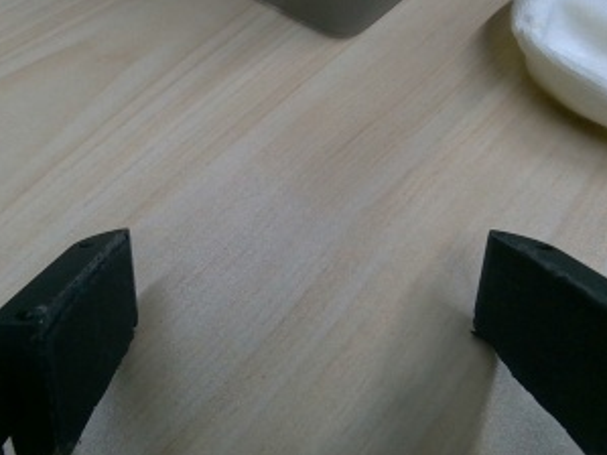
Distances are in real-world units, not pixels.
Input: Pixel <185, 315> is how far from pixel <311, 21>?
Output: Around 107 mm
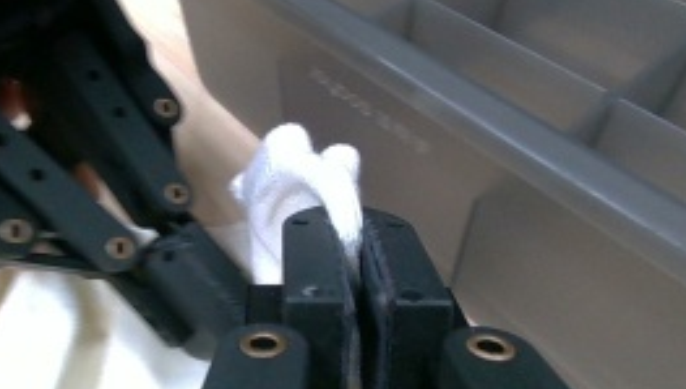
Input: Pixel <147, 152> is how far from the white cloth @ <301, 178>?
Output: Around 56 mm
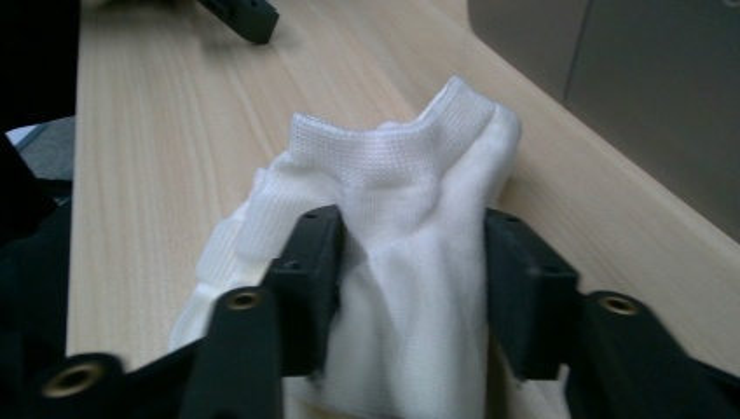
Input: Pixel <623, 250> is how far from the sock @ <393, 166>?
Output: Around 71 mm
